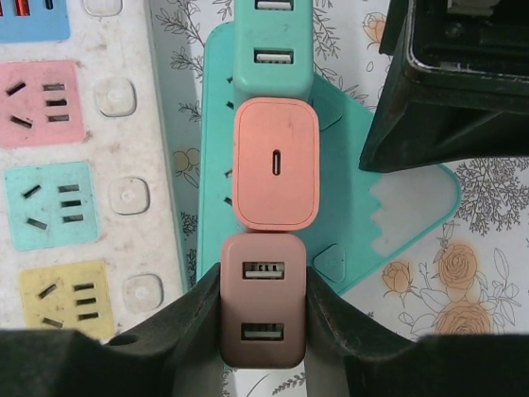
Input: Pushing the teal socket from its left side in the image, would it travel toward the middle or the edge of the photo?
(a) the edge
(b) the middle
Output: b
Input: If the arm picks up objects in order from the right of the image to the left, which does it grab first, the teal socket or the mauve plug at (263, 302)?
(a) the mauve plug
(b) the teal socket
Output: a
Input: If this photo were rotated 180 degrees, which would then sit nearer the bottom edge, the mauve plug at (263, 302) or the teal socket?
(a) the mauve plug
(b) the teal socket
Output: b
